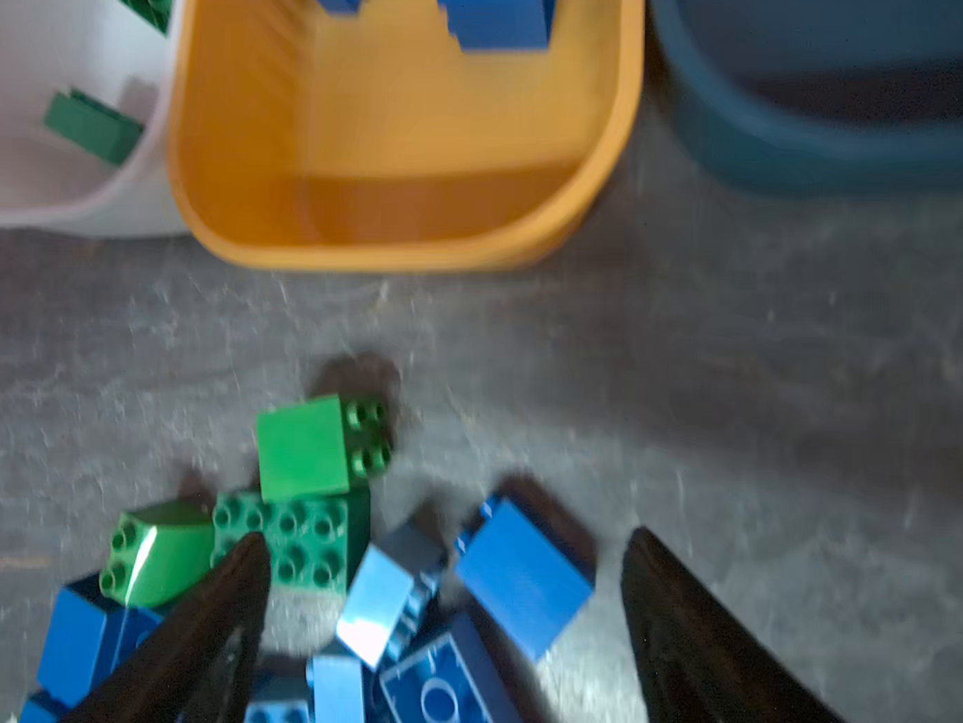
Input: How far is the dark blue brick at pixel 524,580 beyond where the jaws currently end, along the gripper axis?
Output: Around 3.9 centimetres.
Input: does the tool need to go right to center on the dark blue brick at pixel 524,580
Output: Yes.
